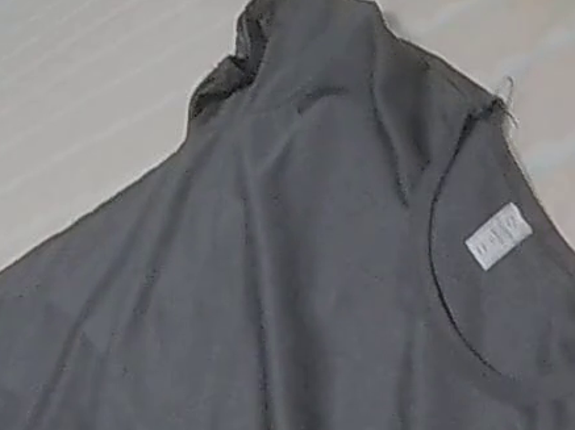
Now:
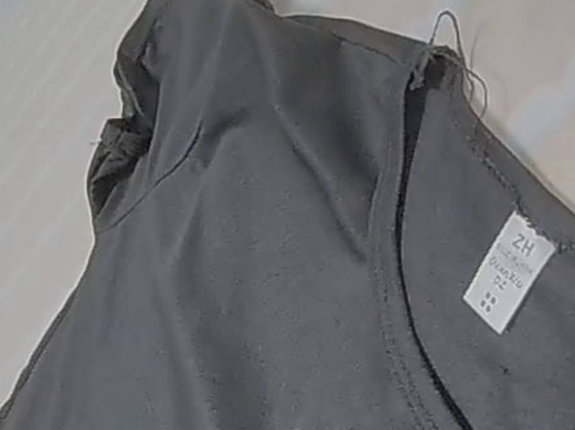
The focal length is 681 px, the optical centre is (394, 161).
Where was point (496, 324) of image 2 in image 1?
[484, 263]
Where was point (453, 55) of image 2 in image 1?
[503, 105]
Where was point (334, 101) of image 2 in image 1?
[414, 104]
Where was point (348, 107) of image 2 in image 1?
[422, 111]
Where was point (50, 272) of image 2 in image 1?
[124, 151]
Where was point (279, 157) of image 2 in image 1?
[364, 125]
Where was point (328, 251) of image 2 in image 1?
[384, 195]
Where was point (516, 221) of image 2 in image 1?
[511, 209]
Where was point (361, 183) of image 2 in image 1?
[419, 161]
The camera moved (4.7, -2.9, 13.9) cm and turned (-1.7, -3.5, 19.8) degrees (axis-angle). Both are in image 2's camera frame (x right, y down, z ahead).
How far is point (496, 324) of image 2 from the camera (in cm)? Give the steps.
Match in image 1: (484, 263)
Lens distortion: small
Without the rotation = (484, 263) rotated by (1.7, 3.5, -19.8) degrees = (552, 200)
Shift in y = 200 - 324 = -124 px
Pixels from centre = 200 - 161 = 39 px
Depth = (focal length · move down - pixels from centre · move ahead) / shift = (681 · (-2.9) - 39 · 13.9) / (-124) = (-1974.9 - 542.1) / (-124) = -2517 / (-124) = 20.3 cm
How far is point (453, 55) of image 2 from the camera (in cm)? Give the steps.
Match in image 1: (503, 105)
Lens distortion: small
Without the rotation = (503, 105) rotated by (1.7, 3.5, -19.8) degrees = (516, 43)
Shift in x = 516 - 453 = 63 px
Pixels from centre = 516 - 394 = 122 px
Depth = (focal length · move right - pixels from centre · move ahead) / shift = (681 · 4.7 - 122 · 13.9) / 63 = (3200.7 - 1695.8) / 63 = 1504.9 / 63 = 23.9 cm
